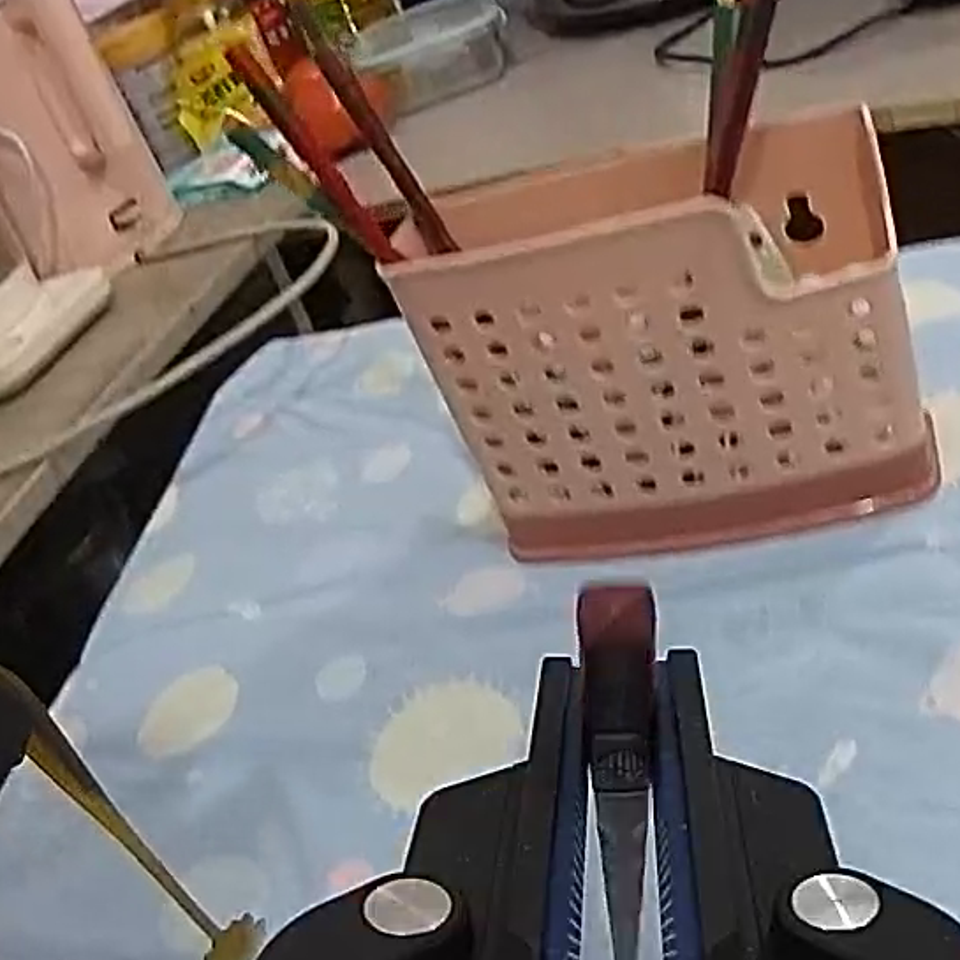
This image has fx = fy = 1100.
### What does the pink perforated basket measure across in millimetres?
180mm

